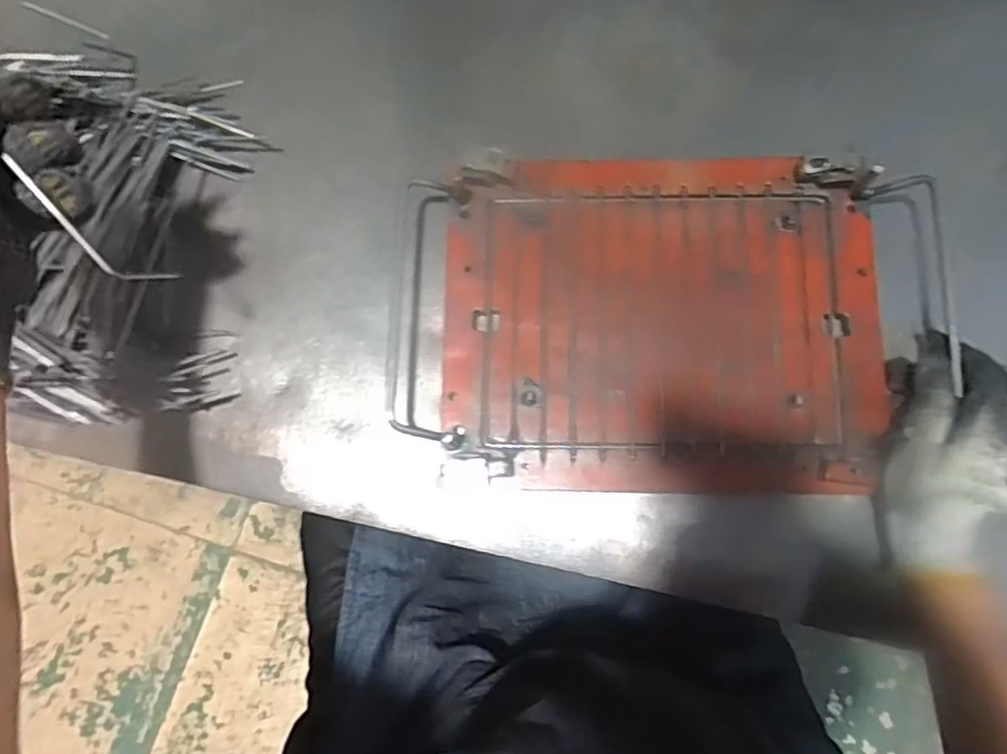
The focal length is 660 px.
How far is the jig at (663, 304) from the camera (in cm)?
46.6
